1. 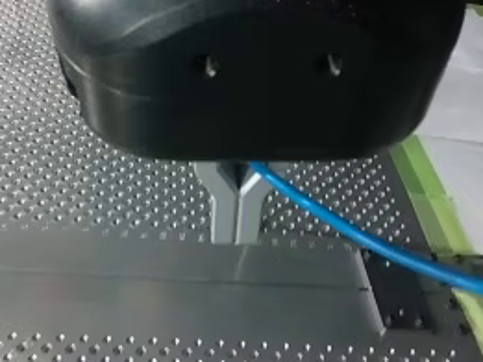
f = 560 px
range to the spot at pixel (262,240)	60 centimetres.
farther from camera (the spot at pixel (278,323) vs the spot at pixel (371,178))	The spot at pixel (371,178).
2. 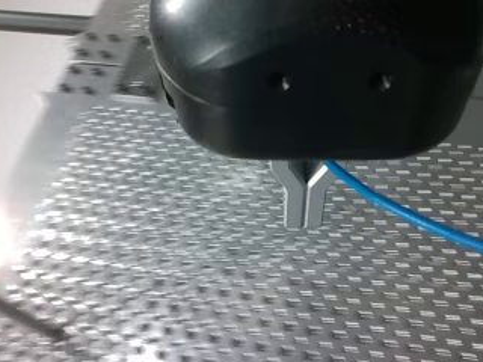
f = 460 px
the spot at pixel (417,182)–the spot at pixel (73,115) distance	38 centimetres.
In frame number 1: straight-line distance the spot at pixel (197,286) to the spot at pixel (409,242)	25 centimetres.
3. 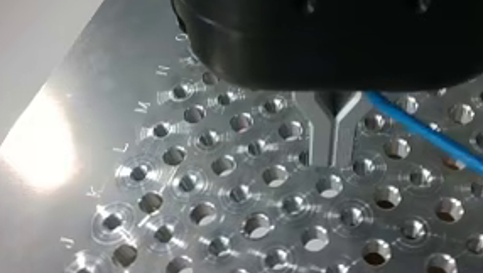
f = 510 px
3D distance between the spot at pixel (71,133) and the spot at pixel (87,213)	4 centimetres.
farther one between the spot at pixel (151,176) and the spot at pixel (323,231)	The spot at pixel (151,176).
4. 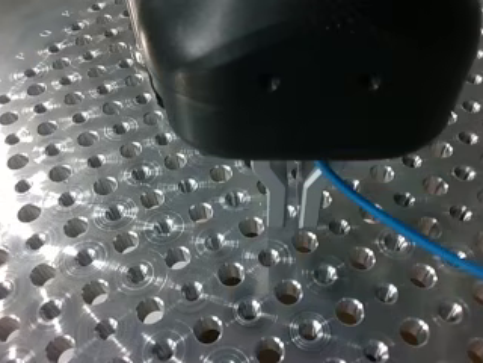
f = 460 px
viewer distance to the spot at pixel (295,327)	14 centimetres.
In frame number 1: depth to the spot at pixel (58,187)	60 centimetres.
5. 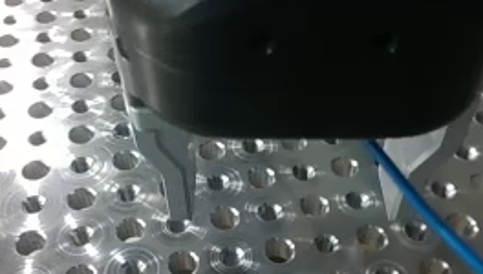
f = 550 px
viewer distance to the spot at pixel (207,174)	18 centimetres.
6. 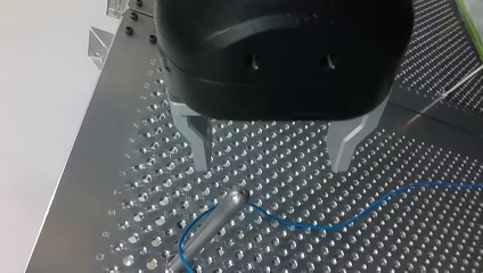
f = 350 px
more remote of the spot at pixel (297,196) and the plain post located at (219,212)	The spot at pixel (297,196).
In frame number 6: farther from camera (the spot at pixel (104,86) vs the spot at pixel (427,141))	The spot at pixel (427,141).
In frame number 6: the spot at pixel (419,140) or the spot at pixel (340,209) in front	The spot at pixel (340,209).
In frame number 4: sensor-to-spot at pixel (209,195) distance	18 centimetres.
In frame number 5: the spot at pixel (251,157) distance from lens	19 centimetres.
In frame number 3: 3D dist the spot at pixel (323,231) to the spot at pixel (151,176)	7 centimetres.
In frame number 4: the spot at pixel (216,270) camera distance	16 centimetres.
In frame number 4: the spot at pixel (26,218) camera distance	17 centimetres.
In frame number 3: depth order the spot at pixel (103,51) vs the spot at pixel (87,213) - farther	The spot at pixel (103,51).
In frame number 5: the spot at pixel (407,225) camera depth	17 centimetres.
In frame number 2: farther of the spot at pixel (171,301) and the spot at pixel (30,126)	The spot at pixel (30,126).
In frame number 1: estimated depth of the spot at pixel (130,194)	61 centimetres.
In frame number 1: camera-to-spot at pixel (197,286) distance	54 centimetres.
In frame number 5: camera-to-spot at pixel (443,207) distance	17 centimetres.
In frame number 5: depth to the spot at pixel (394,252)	16 centimetres.
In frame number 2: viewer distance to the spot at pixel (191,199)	46 centimetres.
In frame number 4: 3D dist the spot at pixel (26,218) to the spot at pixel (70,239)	2 centimetres.
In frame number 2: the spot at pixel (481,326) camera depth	36 centimetres.
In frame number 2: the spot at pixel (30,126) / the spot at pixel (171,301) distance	34 centimetres.
